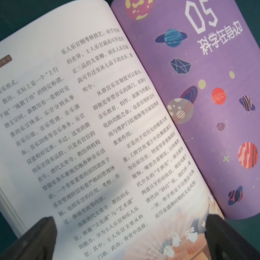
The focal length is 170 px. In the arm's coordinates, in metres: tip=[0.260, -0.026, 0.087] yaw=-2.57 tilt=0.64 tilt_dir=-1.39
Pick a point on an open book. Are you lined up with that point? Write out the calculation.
Open book: pixel (76, 116)
Going straight down, the gripper lands at: (115, 184)
Gap right in the image ≈ -0.034 m
Gap up in the image ≈ 0.054 m
Image right, in the arm's axes = (cos(yaw), sin(yaw)) = (cos(-2.57), sin(-2.57)) = (-0.841, -0.541)
Image up, in the arm's axes = (-sin(yaw), cos(yaw)) = (0.541, -0.841)
Move = gap right × image right + gap up × image up = -0.034 × (-0.841, -0.541) + 0.054 × (0.541, -0.841) = (0.058, -0.027) m
Target = tip + move = (0.260, -0.026) + (0.058, -0.027) = (0.318, -0.053) m
Length of the move = √(0.058² + (-0.027)²) = 0.064 m
Lined up (within 0.02 m)? 0.064 ≥ 0.02, so no
